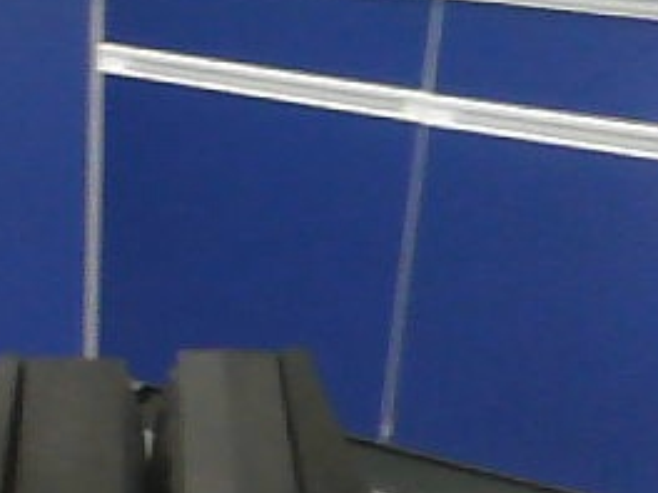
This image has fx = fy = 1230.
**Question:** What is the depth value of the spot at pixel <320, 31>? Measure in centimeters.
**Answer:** 132.3

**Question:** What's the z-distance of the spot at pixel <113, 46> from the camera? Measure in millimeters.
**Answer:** 1386

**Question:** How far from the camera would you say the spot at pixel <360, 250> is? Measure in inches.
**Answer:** 56.1

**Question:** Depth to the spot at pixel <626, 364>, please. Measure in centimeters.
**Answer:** 142.2

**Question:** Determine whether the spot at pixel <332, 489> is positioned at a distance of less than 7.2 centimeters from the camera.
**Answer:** No

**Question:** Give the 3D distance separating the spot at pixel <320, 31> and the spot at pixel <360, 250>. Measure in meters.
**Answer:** 0.259

